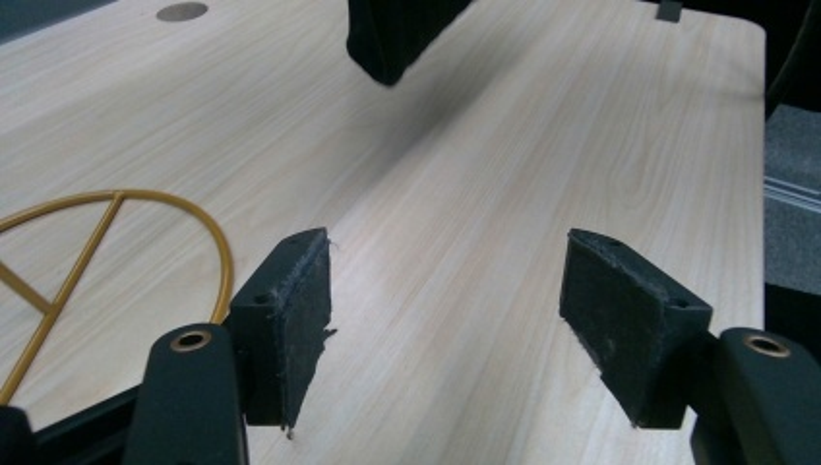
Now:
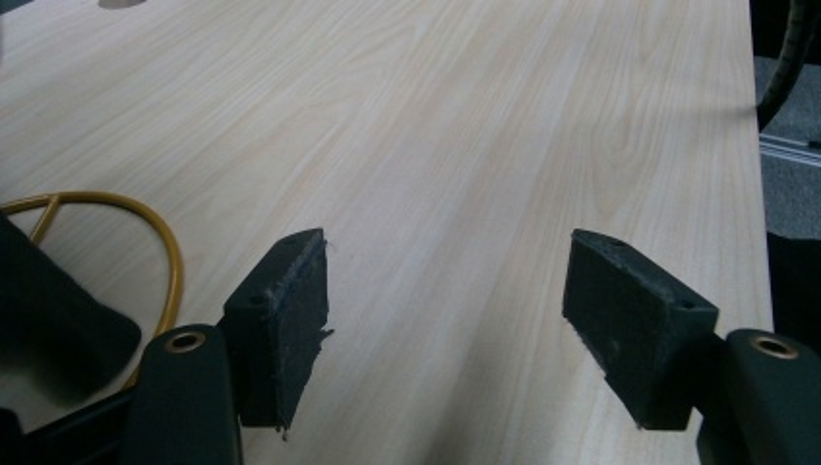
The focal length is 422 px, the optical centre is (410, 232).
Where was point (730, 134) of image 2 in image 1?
[737, 185]
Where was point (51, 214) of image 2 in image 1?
[116, 207]
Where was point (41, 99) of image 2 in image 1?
[104, 102]
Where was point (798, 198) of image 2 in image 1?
[809, 246]
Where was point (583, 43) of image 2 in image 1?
[605, 88]
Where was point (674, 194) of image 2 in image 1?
[681, 237]
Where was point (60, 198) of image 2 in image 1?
[123, 194]
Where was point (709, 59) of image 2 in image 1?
[722, 112]
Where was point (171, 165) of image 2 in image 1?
[220, 172]
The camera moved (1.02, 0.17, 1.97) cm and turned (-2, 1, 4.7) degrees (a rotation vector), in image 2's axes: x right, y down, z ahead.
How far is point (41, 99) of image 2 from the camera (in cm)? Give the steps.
In image 1: (104, 102)
Lens distortion: small
Corrected for the turn = (104, 102) rotated by (2, -1, -4.7) degrees = (79, 110)
Disparity in x = 79 - 41 = 38 px
Pixels from centre = 79 - 410 = -331 px
Depth = (focal length * move right - pixels from centre * move ahead) / disparity = (422 * 1.02 - (-331) * 1.97) / 38 = (430.44 - (-652.07)) / 38 = 1082.51 / 38 = 28.5 cm
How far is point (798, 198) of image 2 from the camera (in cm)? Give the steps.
In image 1: (809, 246)
Lens distortion: small
Corrected for the turn = (809, 246) rotated by (2, -1, -4.7) degrees = (795, 199)
Disparity in x = 795 - 798 = -3 px, too small to triangulate
Estimated depth: about 101.6 cm
